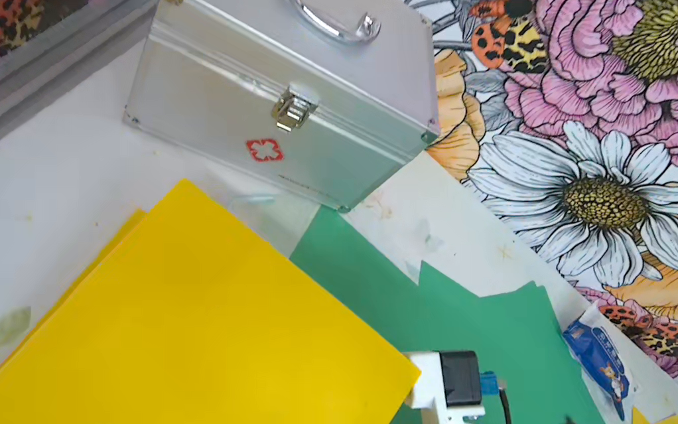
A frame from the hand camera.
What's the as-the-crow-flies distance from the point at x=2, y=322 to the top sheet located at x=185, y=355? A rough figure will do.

about 5 inches

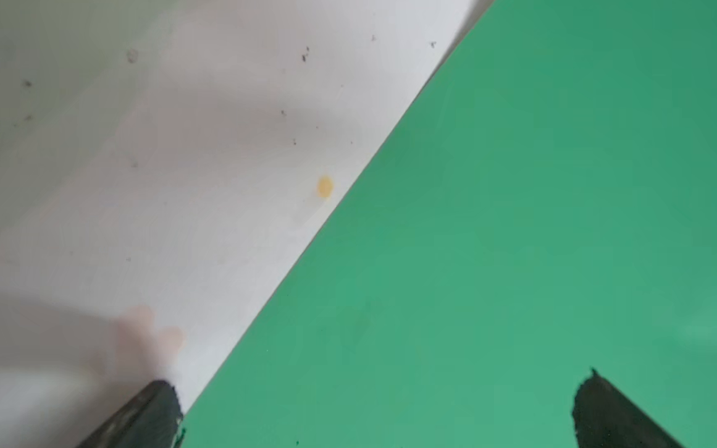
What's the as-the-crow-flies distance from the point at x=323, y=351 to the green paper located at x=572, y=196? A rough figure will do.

about 4 inches

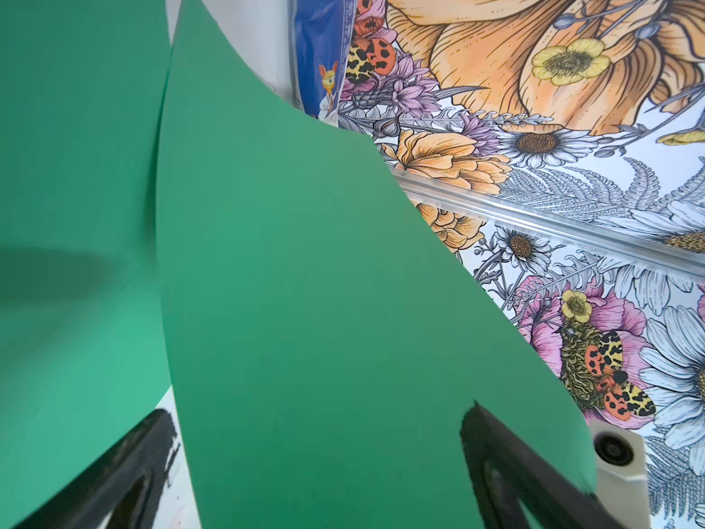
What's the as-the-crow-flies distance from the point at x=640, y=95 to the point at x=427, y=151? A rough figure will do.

about 11 inches

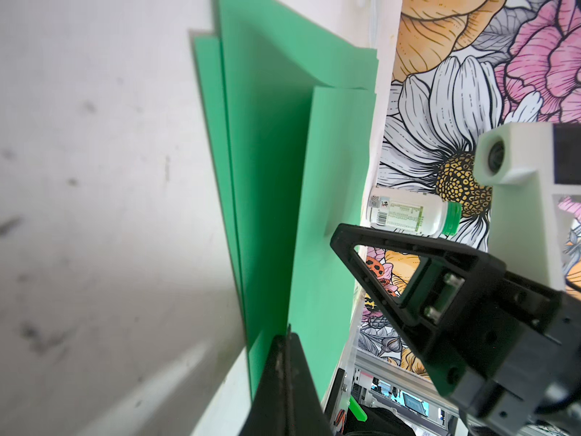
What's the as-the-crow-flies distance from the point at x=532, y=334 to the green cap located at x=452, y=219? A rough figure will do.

about 9 inches

